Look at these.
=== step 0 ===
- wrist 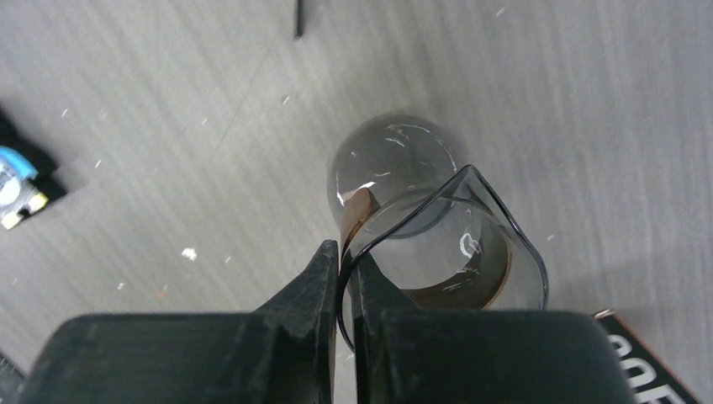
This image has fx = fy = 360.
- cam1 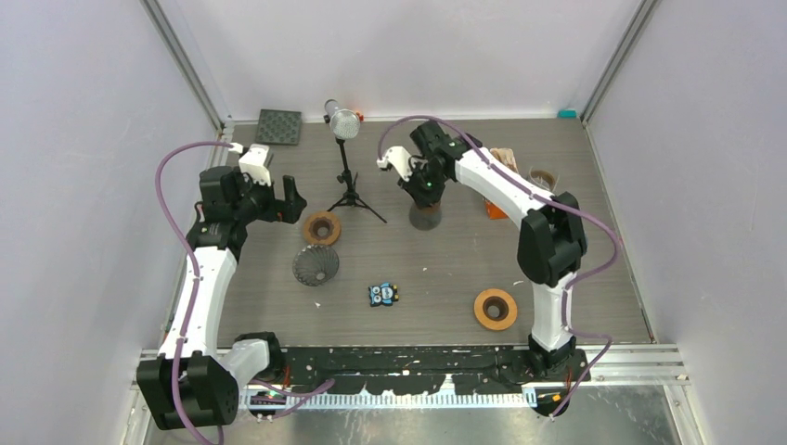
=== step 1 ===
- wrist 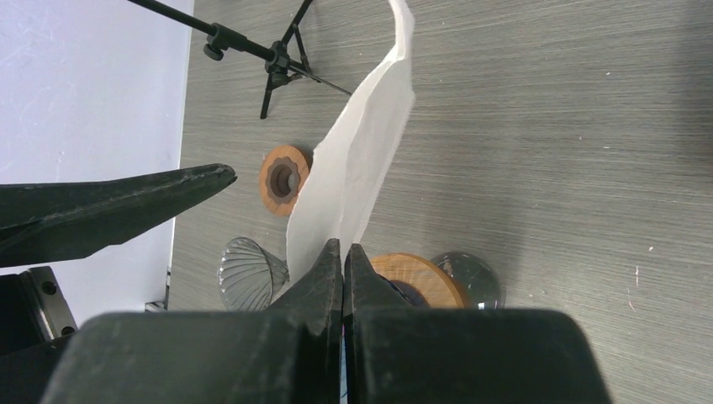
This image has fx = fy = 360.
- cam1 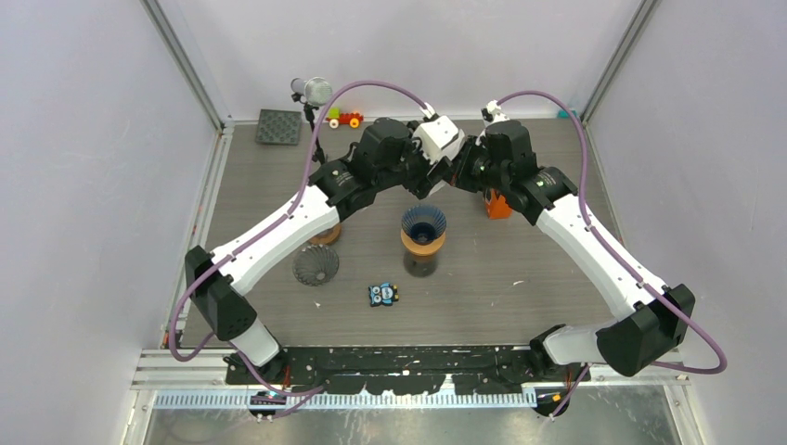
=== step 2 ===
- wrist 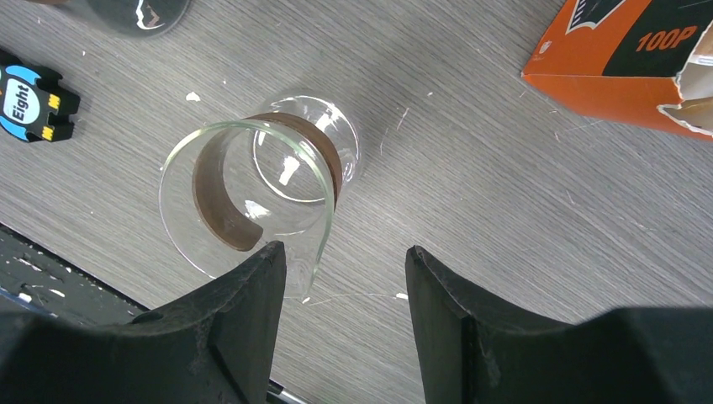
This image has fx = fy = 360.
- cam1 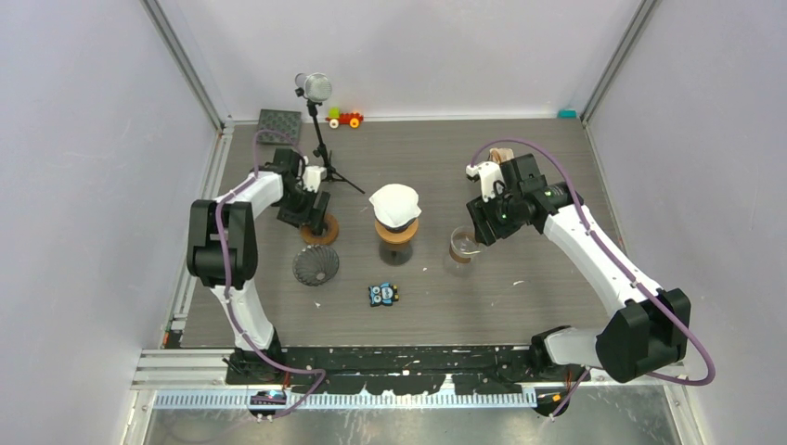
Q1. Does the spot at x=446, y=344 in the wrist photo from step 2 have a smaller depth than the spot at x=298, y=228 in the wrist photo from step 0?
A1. Yep

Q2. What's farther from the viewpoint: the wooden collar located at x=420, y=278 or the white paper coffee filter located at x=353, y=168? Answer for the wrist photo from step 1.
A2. The wooden collar

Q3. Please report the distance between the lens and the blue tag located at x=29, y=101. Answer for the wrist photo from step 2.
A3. 25.5 centimetres

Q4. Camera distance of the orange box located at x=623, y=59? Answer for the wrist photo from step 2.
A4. 14.9 centimetres

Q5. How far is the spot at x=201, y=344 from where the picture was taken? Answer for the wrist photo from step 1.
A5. 3.2 centimetres

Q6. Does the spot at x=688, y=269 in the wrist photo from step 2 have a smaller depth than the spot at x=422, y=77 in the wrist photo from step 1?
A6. Yep

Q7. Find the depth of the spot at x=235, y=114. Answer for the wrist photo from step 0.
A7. 22.4 centimetres

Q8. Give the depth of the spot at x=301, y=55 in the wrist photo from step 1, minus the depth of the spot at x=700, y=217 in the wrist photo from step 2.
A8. 23.0 centimetres

